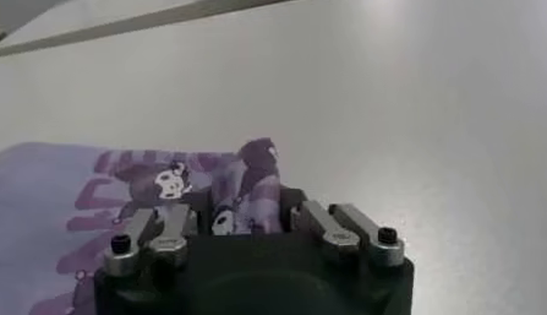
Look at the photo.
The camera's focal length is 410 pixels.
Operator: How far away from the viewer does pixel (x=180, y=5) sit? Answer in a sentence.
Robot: It's roughly 573 millimeters from the lens.
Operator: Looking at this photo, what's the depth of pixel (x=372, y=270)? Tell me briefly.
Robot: Somewhere near 163 millimeters.
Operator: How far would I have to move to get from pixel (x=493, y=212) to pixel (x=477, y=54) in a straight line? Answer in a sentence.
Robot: It's about 147 millimeters.
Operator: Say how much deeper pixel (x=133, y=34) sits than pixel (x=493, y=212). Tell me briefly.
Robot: 331 millimeters.
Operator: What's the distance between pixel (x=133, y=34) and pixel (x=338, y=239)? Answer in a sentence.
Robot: My estimate is 464 millimeters.
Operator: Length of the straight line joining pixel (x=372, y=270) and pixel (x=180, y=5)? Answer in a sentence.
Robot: The distance is about 518 millimeters.
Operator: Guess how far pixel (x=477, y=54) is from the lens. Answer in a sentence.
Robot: I'd estimate 296 millimeters.
